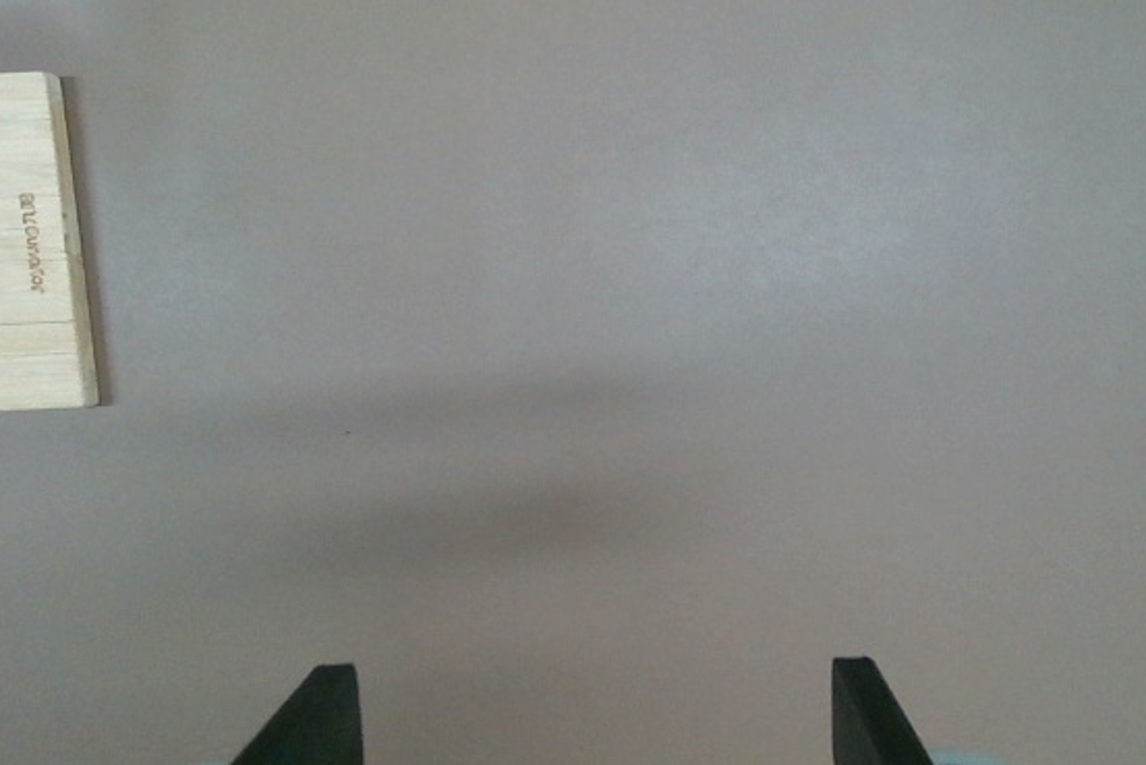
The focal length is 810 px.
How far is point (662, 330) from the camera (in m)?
0.583
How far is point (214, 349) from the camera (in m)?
0.592
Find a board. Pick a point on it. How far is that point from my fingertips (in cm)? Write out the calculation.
Where the fingertips would meet: pixel (601, 670), depth ≈ 16.4 cm
Board: pixel (38, 318), depth ≈ 57.1 cm
Forward = object depth − fingertip depth = 57.1 − 16.4 = 40.7 cm
Right of the fingertips ≈ -43.2 cm
Down from the fingertips ≈ -10.3 cm
Distance = √(forward² + right² + down²) = √(40.7² + (-43.2)² + (-10.3)²) = 60.2 cm
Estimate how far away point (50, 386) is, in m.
0.578
